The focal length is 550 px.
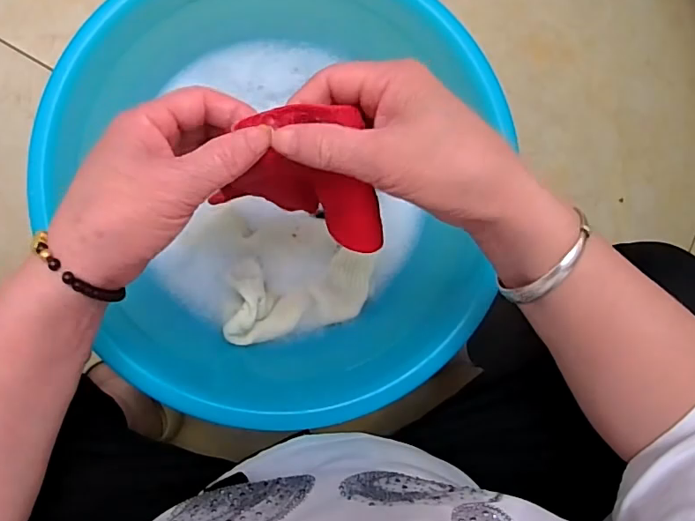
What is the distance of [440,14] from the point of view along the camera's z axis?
1.241 feet

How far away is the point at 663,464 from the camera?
9.78 inches

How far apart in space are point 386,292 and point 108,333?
244mm

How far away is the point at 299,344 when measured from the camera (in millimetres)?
475

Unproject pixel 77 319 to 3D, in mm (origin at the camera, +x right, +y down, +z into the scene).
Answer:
(-128, 30, 237)

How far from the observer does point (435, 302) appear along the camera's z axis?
44.4 cm

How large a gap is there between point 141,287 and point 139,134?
242 millimetres

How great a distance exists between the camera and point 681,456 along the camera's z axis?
9.51 inches

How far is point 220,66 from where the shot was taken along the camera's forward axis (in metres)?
0.468

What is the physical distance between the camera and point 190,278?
18.92 inches

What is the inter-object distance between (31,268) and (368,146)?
0.539 feet

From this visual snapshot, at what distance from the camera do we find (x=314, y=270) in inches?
19.54

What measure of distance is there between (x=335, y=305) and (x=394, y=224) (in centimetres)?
9.3

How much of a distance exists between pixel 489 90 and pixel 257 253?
246 millimetres

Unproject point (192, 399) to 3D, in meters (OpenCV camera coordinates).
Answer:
(-0.106, 0.099, 0.364)

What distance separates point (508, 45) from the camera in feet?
2.458

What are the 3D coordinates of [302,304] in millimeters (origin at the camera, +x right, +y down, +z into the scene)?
(-40, 40, 489)
